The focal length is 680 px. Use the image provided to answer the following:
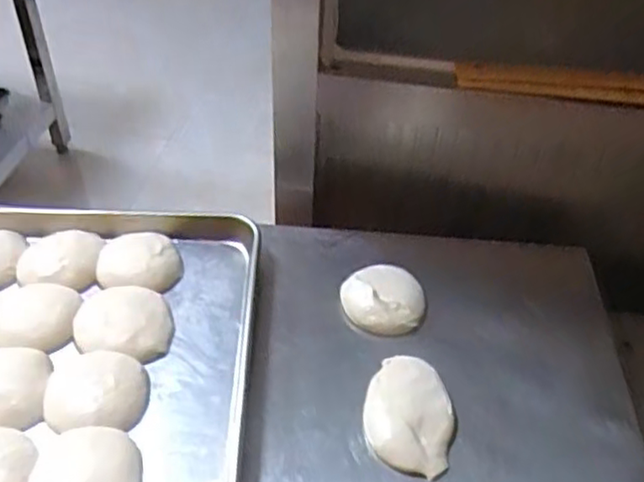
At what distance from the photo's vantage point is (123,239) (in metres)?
0.672

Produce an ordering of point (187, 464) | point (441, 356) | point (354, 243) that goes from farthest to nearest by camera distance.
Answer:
point (354, 243), point (441, 356), point (187, 464)

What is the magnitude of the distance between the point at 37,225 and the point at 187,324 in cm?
19.0

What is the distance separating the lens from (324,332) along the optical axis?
2.065 ft

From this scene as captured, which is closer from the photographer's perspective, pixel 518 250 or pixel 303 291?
pixel 303 291

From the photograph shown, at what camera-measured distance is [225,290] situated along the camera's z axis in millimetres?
654

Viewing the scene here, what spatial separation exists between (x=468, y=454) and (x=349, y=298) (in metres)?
0.172

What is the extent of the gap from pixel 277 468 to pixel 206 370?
4.51 inches

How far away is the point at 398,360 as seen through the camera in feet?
1.957

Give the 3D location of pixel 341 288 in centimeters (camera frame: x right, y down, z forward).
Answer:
(1.9, 4.5, 64.9)

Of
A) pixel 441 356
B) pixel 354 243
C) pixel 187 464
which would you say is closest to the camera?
pixel 187 464

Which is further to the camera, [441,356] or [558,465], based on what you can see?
[441,356]

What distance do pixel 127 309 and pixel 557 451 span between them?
395 millimetres

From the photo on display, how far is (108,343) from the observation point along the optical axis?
0.586 m

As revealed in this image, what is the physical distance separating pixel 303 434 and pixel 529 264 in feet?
1.106

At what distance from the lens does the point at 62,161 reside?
184.7 centimetres

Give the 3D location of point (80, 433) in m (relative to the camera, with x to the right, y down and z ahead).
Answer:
(-0.188, 0.150, 0.530)

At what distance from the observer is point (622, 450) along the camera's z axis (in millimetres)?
587

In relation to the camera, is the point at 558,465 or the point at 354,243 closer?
the point at 558,465

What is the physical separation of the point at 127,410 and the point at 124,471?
0.154ft

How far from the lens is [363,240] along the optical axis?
71.7 cm

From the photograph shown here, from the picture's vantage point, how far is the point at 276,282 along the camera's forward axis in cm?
66.2

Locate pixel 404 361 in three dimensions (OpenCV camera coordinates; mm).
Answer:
(72, 105, 594)
